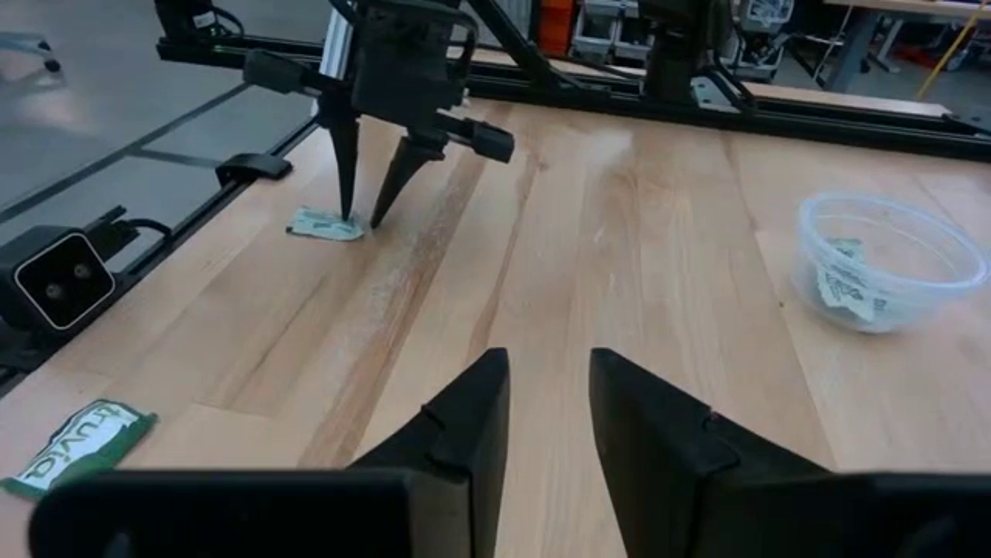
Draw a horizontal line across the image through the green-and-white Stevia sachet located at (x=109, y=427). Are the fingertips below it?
No.
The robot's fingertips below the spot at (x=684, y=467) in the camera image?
No.
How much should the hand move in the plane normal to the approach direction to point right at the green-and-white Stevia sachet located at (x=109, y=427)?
Left by 19.4cm / down by 9.0cm.
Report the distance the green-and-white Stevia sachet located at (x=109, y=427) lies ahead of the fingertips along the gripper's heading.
9.9cm.
